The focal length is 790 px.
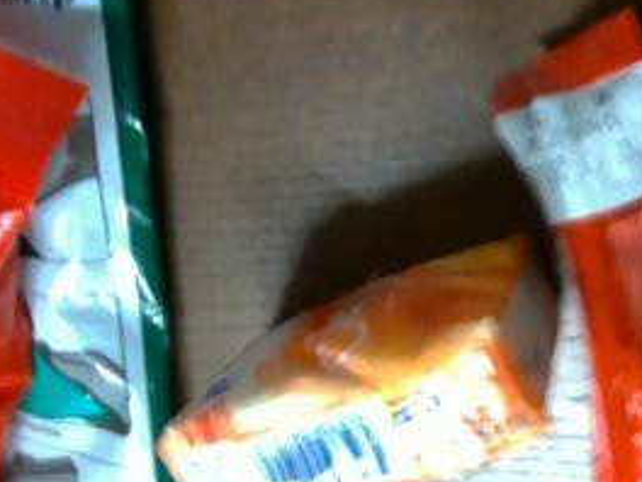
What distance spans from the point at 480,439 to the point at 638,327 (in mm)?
43

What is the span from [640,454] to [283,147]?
4.11 inches

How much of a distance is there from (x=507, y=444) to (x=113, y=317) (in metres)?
0.107

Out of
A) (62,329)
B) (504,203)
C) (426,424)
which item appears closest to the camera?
(426,424)

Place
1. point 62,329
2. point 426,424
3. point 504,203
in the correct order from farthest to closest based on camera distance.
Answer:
1. point 62,329
2. point 504,203
3. point 426,424

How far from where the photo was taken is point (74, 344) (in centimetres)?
20.4

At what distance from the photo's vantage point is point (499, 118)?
157mm

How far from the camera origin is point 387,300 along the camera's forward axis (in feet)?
0.492

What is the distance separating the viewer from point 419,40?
0.165 metres

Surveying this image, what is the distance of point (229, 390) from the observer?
154 mm

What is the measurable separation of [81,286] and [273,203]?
1.96 inches

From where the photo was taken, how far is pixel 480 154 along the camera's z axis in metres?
0.169

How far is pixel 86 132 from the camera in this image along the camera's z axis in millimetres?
183

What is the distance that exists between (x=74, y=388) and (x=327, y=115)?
0.312ft

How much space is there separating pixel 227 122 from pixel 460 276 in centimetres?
6.8

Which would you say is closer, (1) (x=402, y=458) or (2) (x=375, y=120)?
(1) (x=402, y=458)

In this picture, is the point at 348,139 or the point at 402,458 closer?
the point at 402,458

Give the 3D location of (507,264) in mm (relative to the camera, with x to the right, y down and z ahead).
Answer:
(37, 5, 154)

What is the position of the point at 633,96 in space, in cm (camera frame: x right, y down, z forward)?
(5.8, -2.7, 14.0)

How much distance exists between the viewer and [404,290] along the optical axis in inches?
5.92

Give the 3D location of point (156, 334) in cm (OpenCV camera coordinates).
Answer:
(-3.9, 2.3, 20.2)

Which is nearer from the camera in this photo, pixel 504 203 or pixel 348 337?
pixel 348 337

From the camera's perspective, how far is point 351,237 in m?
0.186
